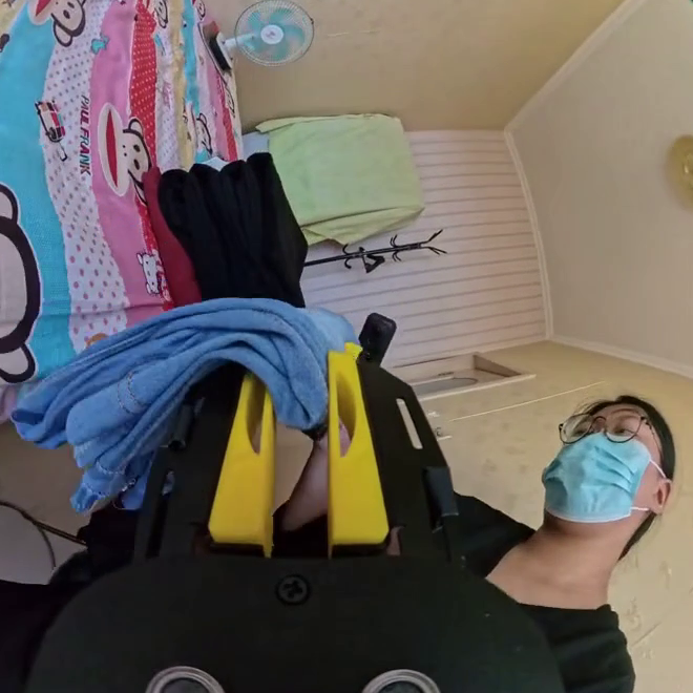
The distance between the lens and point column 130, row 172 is 38.7 cm.
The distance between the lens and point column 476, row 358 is 262.6 cm.
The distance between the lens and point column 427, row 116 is 202.4 cm.
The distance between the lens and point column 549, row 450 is 97.9 cm.
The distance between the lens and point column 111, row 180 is 33.8 cm.
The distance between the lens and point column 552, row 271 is 238.2 cm.
